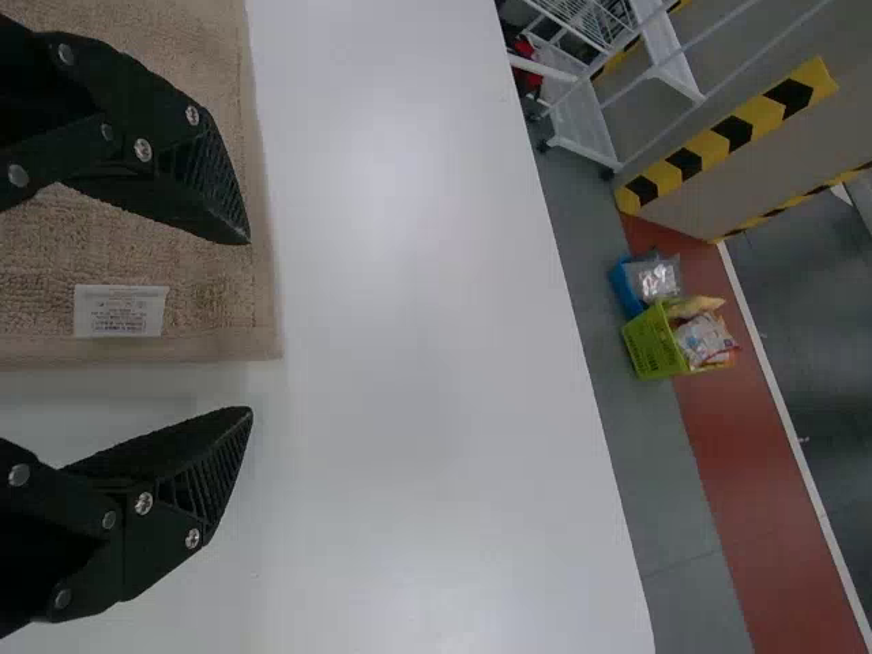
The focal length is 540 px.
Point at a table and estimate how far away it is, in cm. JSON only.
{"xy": [424, 342], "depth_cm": 27.4}
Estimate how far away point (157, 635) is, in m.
0.17
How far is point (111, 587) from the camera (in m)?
0.11
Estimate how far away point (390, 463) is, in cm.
23.6
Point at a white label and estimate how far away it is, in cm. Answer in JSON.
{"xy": [120, 311], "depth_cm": 19.1}
